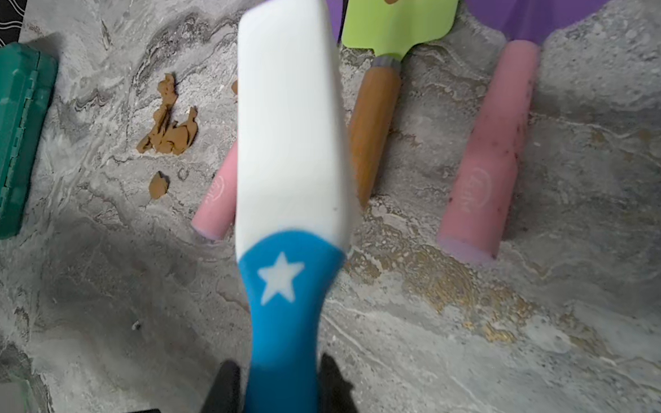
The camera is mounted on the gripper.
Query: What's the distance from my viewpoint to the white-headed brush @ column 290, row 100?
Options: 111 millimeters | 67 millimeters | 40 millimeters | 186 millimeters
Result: 111 millimeters
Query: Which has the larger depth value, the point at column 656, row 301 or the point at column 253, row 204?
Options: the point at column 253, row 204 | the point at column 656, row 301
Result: the point at column 656, row 301
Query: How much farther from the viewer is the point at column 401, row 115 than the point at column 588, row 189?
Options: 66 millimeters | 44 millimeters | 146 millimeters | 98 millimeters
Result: 44 millimeters
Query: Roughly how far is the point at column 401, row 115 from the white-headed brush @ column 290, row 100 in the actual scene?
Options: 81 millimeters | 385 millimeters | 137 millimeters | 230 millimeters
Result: 137 millimeters
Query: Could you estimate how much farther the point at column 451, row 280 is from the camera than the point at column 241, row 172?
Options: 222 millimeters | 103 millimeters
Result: 103 millimeters
